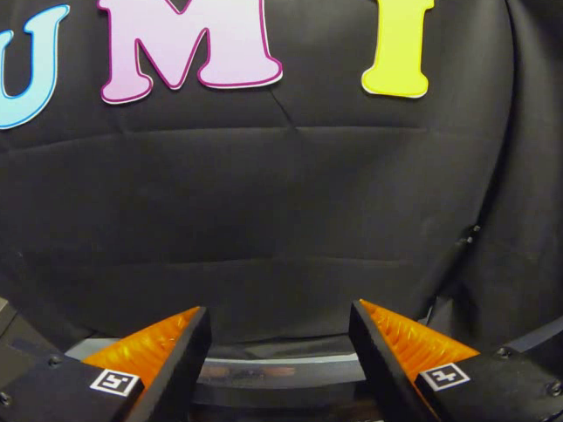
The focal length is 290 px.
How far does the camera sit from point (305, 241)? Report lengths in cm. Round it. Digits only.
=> 65
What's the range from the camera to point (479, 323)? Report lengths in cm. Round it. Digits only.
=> 66
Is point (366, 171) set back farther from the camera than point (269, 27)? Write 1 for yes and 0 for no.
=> 1
